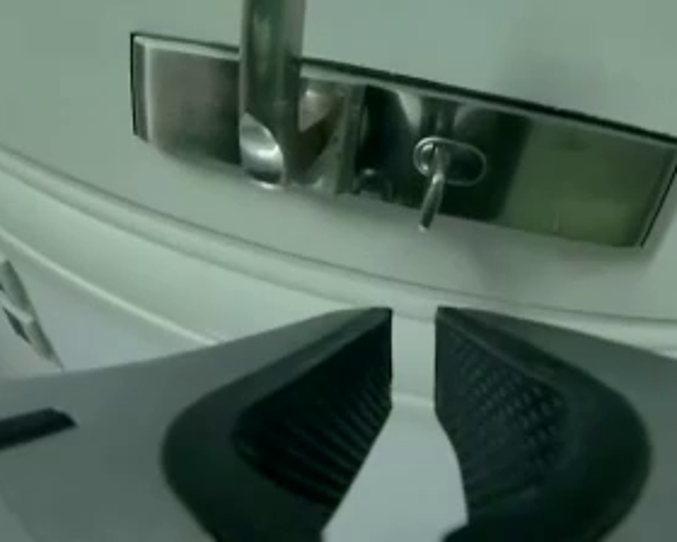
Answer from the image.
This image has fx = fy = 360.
The brushed-steel rectangular lock plate @ x=566, y=175 lies at a distance from the surface at x=182, y=163 of about 23.4 cm.
From the surface at x=395, y=156 to the surface at x=608, y=320 it is 19.4 cm.
Weighing the surface at x=95, y=313 against the brushed-steel rectangular lock plate @ x=566, y=175 for camera distance, the nearer is the brushed-steel rectangular lock plate @ x=566, y=175.
Of the pair the surface at x=395, y=156 and the surface at x=122, y=136, the one farther out is the surface at x=122, y=136.
From where the picture was taken, the surface at x=414, y=390 is about 27.4 cm away.
Taking depth into account, the surface at x=402, y=281 and the surface at x=414, y=390 are 8.6 cm apart.
From where the picture was taken, the surface at x=608, y=320 is about 22.6 cm away.
